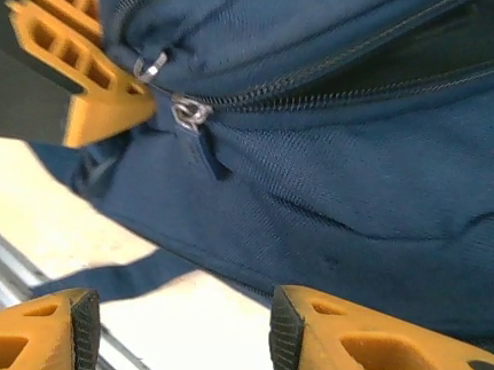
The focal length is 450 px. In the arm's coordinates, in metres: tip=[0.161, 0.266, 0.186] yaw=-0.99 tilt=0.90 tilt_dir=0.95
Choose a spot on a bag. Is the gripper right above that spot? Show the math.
Bag: at (336, 34)
Spot straight below the gripper: (319, 309)
Offset right in the picture ≈ 0.036 m
Offset up in the picture ≈ 0.065 m
Picture right, in the arm's axes = (cos(yaw), sin(yaw)) = (cos(-0.99), sin(-0.99)) = (0.549, -0.836)
Picture up, in the arm's axes = (-sin(yaw), cos(yaw)) = (0.836, 0.549)
Move = offset right × picture right + offset up × picture up = 0.036 × (0.549, -0.836) + 0.065 × (0.836, 0.549) = (0.074, 0.006) m
Goal = tip + move = (0.161, 0.266) + (0.074, 0.006) = (0.235, 0.272) m
Length of the move = √(0.074² + 0.006²) = 0.074 m
Lined up (within 0.02 m)? 0.074 ≥ 0.02, so no
